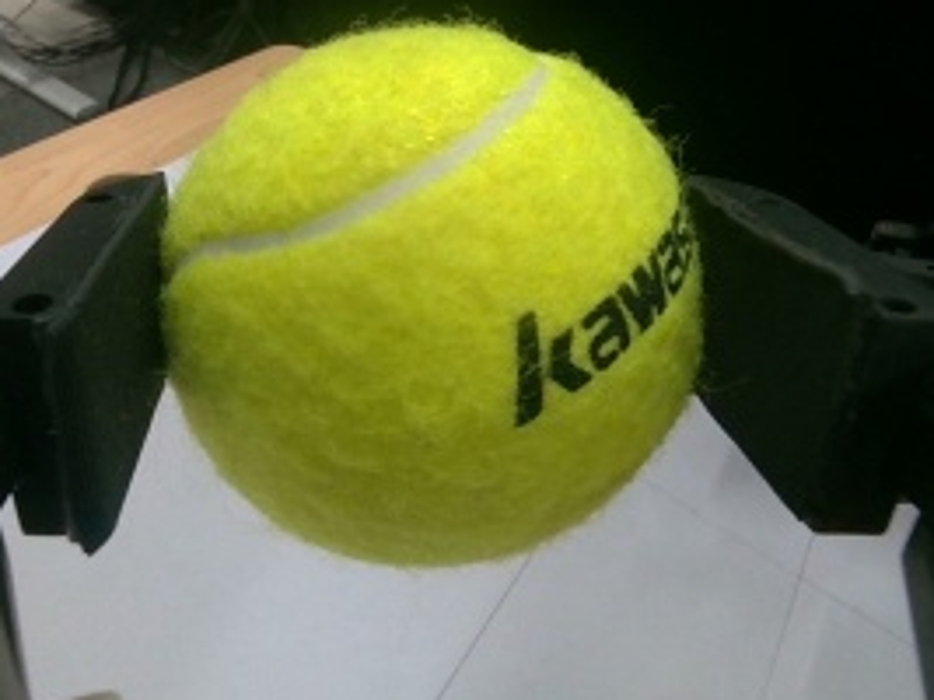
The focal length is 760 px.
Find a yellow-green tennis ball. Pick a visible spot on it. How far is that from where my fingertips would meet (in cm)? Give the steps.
Where the fingertips would meet: at (406, 261), depth ~ 10.8 cm
Yellow-green tennis ball: at (432, 253), depth ~ 6.2 cm
Forward = object depth - fingertip depth = 6.2 - 10.8 = -4.6 cm
Right of the fingertips ~ 0.0 cm
Down from the fingertips ~ 0.1 cm
Straight-line distance = sqrt(forward**2 + right**2 + down**2) = sqrt((-4.6)**2 + 0.0**2 + 0.1**2) = 4.6 cm
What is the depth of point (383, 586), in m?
0.285
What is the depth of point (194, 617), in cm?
26.6
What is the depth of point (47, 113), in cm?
174.7
